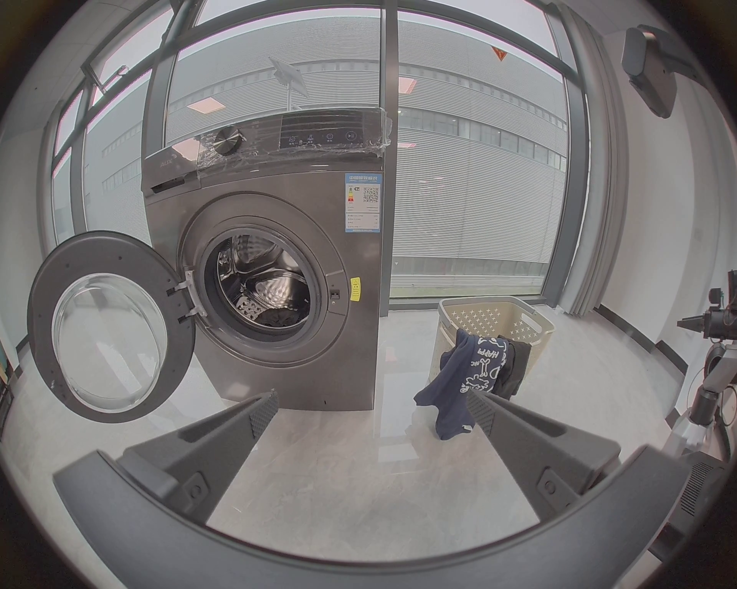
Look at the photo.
- Need depth of pixel (363, 273) from the camera. [centimeters]
- 40.9 centimeters
- What's the depth of the drum in this frame, in centimeters?
- 71.8 centimeters
